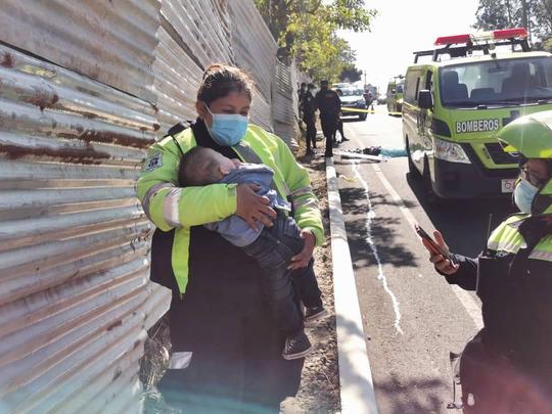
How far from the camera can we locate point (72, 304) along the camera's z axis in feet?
6.97

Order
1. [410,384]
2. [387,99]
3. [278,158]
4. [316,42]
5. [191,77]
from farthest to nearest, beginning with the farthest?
[387,99], [316,42], [191,77], [410,384], [278,158]

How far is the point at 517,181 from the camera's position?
92.3 inches

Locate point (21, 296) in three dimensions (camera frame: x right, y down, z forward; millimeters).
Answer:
(-792, 281, 1833)

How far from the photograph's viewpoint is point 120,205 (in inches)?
106

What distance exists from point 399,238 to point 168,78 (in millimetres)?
3842

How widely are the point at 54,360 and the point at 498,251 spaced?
1.63m

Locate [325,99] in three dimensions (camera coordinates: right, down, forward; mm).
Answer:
(1167, -2537, 14174)

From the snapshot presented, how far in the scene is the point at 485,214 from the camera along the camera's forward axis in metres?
7.73

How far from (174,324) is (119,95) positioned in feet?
3.99

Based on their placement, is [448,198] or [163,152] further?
[448,198]

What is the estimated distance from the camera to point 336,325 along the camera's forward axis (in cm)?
421

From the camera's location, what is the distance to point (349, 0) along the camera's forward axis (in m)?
20.2

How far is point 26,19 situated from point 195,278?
40.2 inches

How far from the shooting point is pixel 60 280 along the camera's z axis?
6.78ft

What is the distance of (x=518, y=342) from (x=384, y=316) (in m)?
2.61

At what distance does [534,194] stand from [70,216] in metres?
1.69

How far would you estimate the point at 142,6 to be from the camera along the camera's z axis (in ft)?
10.3

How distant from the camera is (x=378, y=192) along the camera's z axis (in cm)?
1000

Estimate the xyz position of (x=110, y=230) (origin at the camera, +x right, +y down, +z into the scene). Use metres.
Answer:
(-0.72, 0.10, 2.57)

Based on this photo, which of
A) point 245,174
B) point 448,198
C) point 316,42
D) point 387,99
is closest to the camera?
point 245,174

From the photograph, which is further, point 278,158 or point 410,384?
point 410,384

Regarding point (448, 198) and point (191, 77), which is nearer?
point (191, 77)
